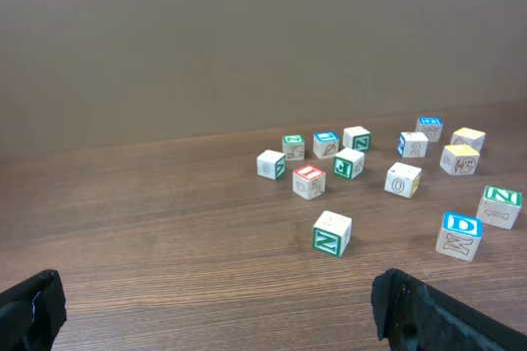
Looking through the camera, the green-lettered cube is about 31.9 cm away.
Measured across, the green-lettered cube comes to 3.7 cm.
